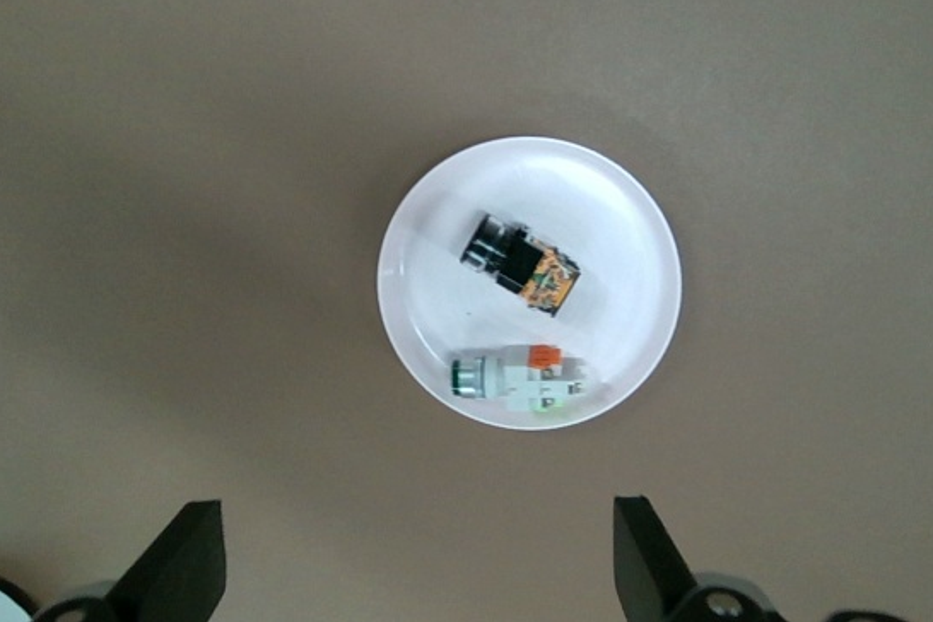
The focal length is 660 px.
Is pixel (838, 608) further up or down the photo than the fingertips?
Down.

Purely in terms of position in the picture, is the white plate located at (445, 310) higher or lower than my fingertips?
Higher.

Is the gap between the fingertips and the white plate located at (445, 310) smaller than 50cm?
Yep.

